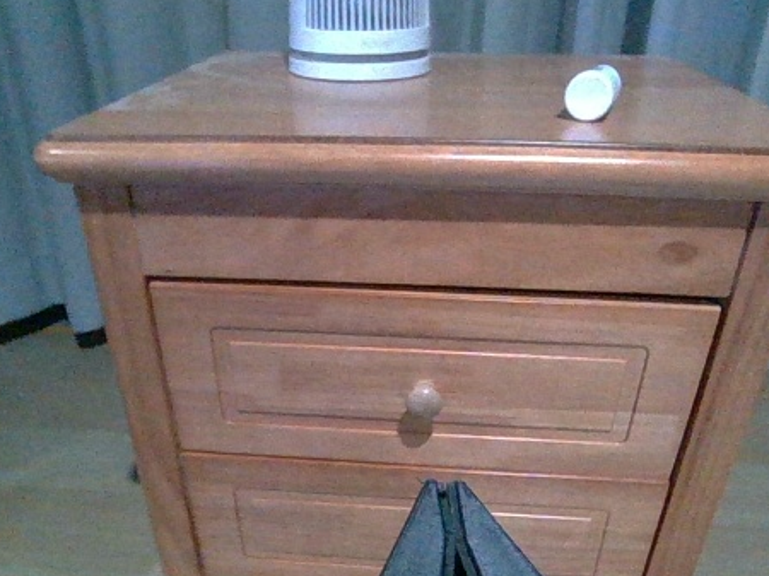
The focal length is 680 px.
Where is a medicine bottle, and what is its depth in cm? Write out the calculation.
Position in the image: (590, 89)
Endpoints: (571, 78), (612, 106)
Size in the image = sqrt((612 - 571)^2 + (106 - 78)^2) = 50 px
Real size ≈ 3.2 cm
Distance from the camera = focal length * real size / size in the image = 680 * 3.2 / 50 = 43.5 cm
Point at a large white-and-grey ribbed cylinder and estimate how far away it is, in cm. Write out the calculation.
Position in the image: (359, 5)
Endpoints: (289, 8), (429, 8)
Size in the image = 429 - 289 = 140 px
Real size ≈ 12.2 cm
Distance from the camera = focal length * real size / size in the image = 680 * 12.2 / 140 = 59.3 cm
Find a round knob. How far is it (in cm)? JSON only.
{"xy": [422, 399], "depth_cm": 48.5}
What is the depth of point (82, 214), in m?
0.446
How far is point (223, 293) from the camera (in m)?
0.468
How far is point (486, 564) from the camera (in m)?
0.079
